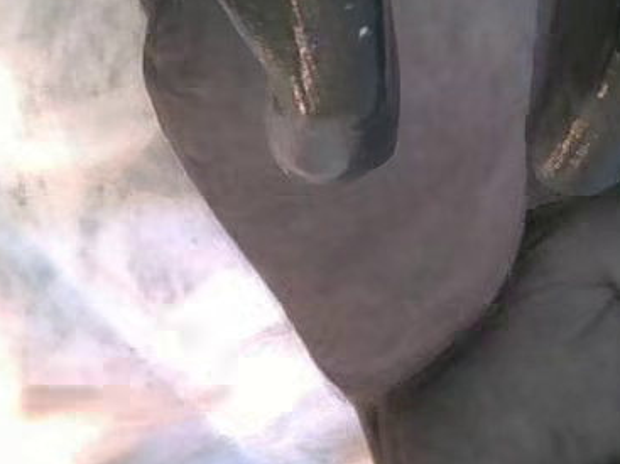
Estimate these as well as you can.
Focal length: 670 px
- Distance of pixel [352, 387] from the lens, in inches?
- 32.7 inches
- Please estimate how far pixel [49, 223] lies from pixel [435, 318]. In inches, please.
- 33.4 inches
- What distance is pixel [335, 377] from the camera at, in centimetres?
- 81.2 centimetres
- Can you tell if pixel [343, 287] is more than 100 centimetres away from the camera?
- No
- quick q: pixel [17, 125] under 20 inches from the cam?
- No
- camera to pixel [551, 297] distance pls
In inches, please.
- 31.7 inches
